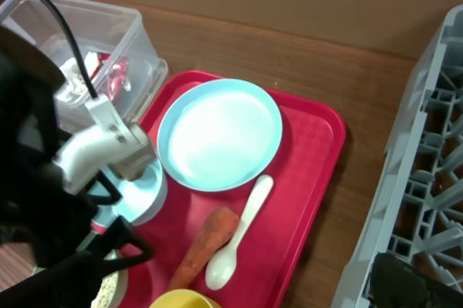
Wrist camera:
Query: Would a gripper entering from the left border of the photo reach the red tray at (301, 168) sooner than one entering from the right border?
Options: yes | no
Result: no
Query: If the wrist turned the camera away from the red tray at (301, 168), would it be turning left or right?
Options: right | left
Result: left
